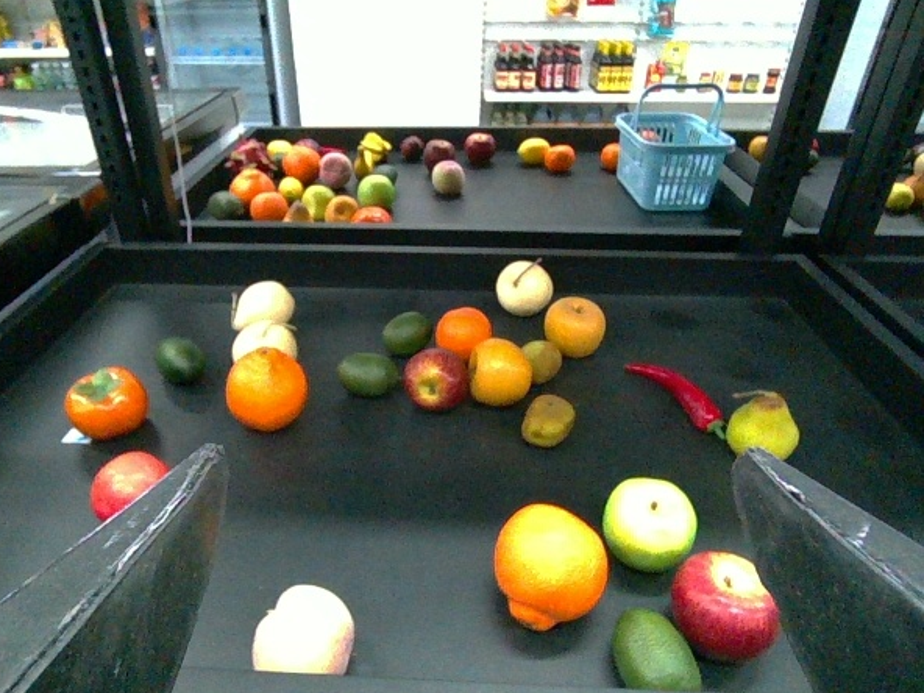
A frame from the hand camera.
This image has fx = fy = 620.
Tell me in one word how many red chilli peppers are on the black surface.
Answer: One
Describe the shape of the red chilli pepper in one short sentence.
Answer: It is long, thin and slightly curved, tapering to a point.
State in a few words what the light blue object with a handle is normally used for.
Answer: Carrying shopping
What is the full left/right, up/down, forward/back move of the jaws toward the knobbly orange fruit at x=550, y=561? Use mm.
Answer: Approximately 93 millimeters to the right, 345 millimeters down and 267 millimeters forward.
